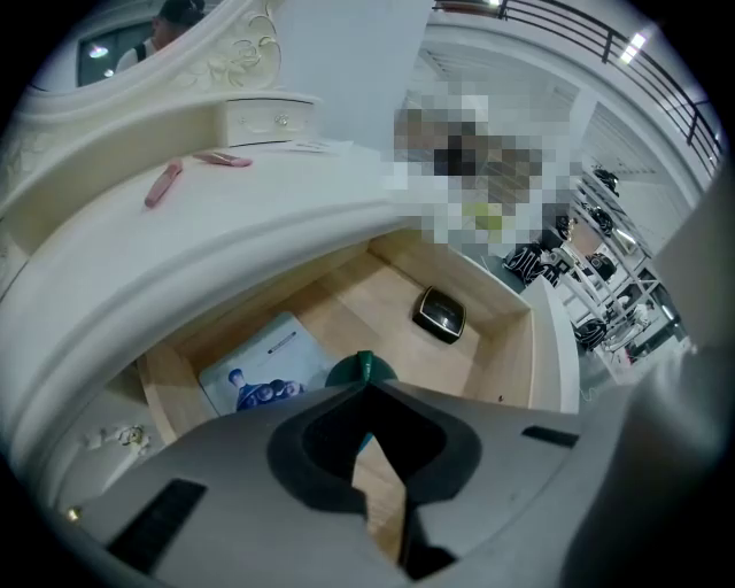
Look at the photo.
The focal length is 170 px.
Query: Set the gripper width for the black square case: how wide is it? Tell me briefly.
Result: Best guess: 7.3 cm.
Query: Is it the pale wooden drawer or the blue printed packet that's farther from the camera? Tell me briefly.
Result: The pale wooden drawer is the farther one.
